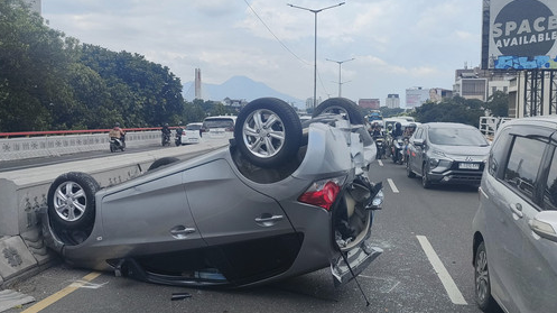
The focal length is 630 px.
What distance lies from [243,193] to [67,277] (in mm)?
2216

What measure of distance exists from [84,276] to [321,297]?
8.05 ft

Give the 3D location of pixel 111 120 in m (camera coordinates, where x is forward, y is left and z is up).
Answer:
(48.17, 12.74, 2.73)

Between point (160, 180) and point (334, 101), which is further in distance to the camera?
point (334, 101)

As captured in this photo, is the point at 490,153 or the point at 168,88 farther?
the point at 168,88

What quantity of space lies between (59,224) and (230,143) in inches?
83.5

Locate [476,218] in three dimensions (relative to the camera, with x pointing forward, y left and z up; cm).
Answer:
(573, -182, -57)

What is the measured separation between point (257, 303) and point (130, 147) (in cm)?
3281

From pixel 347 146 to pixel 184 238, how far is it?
1770 mm

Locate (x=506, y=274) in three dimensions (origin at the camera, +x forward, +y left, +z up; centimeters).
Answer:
(454, -166, -86)

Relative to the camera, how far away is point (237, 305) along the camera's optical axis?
553 centimetres

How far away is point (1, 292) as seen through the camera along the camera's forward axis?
577cm

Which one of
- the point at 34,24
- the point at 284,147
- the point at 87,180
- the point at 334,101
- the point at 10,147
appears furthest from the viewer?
the point at 34,24

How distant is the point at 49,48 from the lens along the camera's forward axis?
30804 millimetres

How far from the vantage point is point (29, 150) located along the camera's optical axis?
26.2 meters

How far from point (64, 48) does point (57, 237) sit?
1085 inches

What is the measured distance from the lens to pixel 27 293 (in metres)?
5.88

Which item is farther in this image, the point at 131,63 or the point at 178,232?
the point at 131,63

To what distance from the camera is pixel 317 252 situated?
17.7 ft

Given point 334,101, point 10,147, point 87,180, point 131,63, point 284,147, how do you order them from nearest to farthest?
point 284,147, point 87,180, point 334,101, point 10,147, point 131,63

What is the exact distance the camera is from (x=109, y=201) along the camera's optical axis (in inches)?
242

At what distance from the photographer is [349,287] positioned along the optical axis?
6.19 m

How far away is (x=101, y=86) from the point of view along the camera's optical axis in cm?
4767
